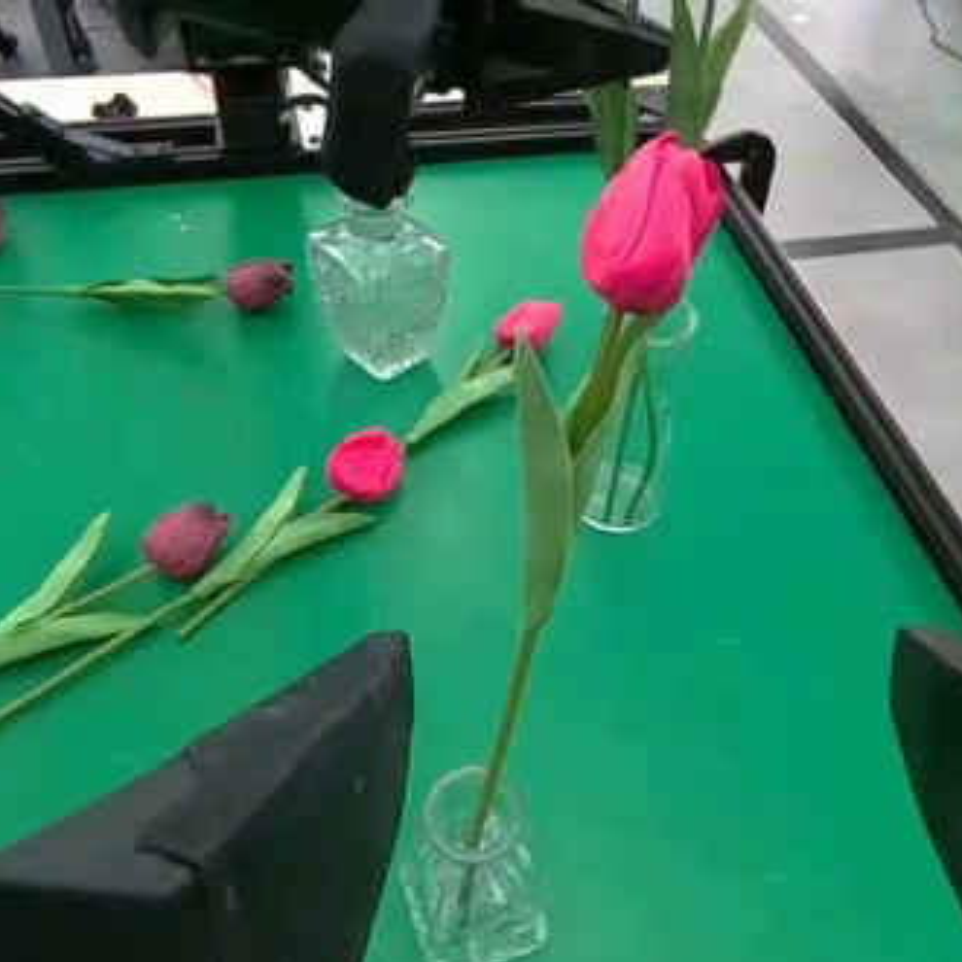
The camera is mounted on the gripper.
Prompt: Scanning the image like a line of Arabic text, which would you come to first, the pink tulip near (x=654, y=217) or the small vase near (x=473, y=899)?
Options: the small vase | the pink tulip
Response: the pink tulip

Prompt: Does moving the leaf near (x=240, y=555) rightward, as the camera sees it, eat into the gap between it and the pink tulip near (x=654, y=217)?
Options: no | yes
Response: yes

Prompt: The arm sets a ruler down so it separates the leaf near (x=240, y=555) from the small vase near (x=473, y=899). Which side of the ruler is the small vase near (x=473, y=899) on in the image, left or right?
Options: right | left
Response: right

